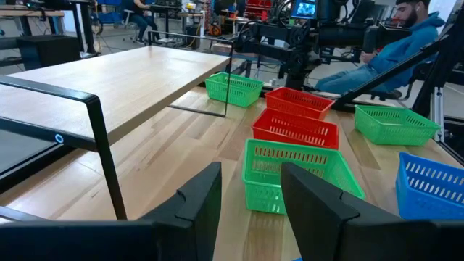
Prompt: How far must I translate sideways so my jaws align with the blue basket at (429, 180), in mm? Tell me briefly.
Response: 310 mm right, more or less.

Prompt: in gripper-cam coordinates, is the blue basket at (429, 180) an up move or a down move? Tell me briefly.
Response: Nudge it down.

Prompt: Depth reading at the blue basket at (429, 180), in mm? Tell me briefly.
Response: Estimated at 380 mm.

